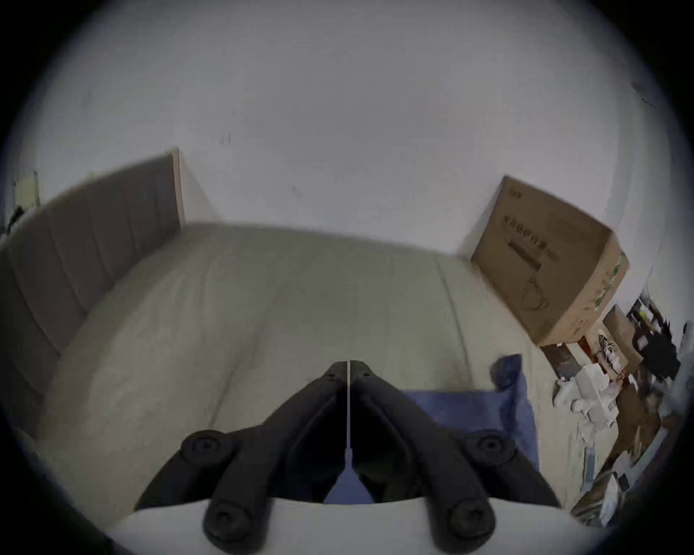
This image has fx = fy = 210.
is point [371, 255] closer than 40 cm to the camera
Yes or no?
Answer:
No
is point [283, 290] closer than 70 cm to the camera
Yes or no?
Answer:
Yes
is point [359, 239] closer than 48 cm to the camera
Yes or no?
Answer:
No
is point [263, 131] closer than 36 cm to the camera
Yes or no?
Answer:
No
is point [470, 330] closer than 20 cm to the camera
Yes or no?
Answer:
No
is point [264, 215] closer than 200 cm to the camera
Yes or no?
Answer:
Yes
